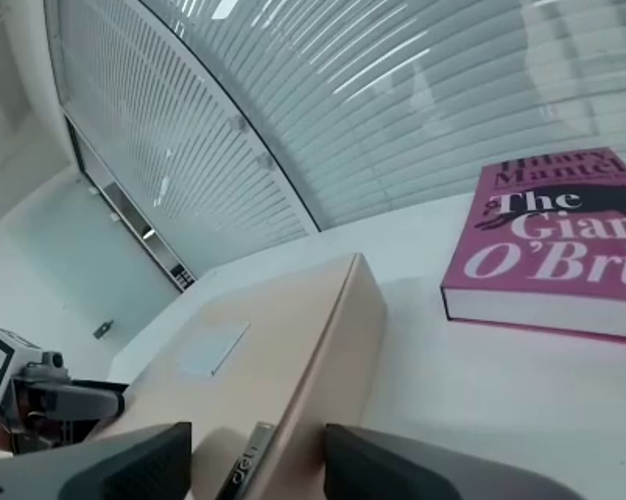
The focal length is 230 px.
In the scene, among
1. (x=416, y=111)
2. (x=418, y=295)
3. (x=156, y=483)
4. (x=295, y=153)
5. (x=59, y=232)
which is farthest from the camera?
(x=59, y=232)

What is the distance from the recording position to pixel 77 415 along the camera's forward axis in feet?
0.340

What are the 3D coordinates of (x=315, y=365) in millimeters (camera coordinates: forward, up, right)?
(96, -50, 3)

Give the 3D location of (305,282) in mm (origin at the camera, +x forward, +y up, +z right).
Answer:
(148, -20, -4)

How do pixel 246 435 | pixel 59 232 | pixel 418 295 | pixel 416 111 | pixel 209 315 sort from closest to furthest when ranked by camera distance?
pixel 246 435 → pixel 209 315 → pixel 418 295 → pixel 416 111 → pixel 59 232

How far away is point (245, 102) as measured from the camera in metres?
0.450

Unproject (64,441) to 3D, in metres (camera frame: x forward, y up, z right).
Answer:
(0.115, -0.214, -0.283)

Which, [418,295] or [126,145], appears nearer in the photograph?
[418,295]

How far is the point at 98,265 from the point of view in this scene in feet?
5.161

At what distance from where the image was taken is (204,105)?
1.646 ft

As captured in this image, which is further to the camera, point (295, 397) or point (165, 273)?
point (165, 273)

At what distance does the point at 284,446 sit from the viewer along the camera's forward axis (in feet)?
0.218

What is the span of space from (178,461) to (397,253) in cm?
29.4

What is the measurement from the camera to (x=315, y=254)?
44.1cm

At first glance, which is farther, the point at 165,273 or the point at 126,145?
the point at 165,273

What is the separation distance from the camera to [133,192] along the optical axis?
3.559 ft

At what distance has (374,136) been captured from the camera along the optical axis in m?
0.377

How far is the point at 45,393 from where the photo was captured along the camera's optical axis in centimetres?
9.2

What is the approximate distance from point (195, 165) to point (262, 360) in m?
0.722

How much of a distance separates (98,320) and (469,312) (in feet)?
7.919

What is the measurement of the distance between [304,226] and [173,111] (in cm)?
49.1

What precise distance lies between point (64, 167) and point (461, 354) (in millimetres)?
2959

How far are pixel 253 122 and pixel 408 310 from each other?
1.515 feet
